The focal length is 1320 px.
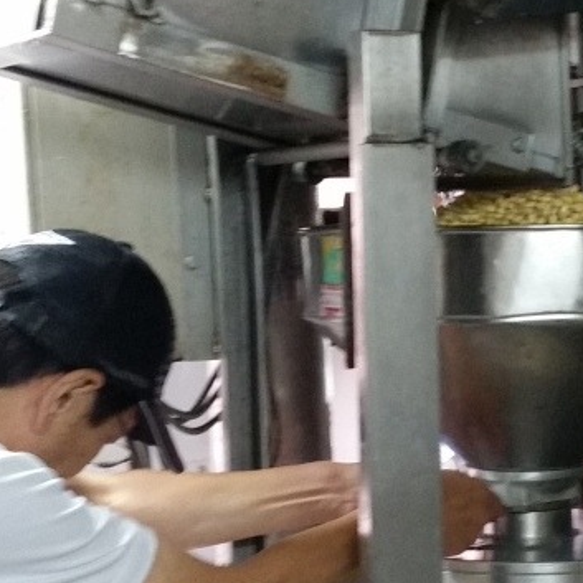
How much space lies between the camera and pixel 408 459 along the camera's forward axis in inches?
48.1

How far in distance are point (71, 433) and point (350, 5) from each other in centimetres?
52

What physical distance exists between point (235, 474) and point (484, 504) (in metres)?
0.30

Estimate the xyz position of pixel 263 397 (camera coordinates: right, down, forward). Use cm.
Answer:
(-4, 14, 172)

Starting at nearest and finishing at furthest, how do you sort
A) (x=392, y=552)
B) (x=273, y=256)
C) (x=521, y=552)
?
(x=392, y=552) < (x=521, y=552) < (x=273, y=256)

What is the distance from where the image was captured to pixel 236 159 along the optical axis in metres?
1.72

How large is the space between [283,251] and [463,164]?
0.44 metres

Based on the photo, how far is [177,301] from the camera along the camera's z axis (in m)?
1.75

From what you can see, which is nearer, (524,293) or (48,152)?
(524,293)

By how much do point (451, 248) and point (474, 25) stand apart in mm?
261

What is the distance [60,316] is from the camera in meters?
1.26

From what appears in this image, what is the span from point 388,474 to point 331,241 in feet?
1.13

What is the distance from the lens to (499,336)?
1327 millimetres

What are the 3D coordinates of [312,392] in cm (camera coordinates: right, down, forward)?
(3, 15, 191)

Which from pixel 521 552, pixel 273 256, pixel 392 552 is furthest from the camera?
pixel 273 256

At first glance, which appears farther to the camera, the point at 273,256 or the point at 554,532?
the point at 273,256

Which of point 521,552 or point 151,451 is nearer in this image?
point 521,552

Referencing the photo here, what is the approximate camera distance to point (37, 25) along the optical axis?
1.25 meters

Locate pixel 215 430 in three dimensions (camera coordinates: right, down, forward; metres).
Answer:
(-0.13, 0.24, 2.26)

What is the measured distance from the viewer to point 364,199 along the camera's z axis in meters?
1.21

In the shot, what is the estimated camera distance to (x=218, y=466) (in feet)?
7.23

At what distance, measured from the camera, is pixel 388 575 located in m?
1.21

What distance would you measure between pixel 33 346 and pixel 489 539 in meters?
0.58
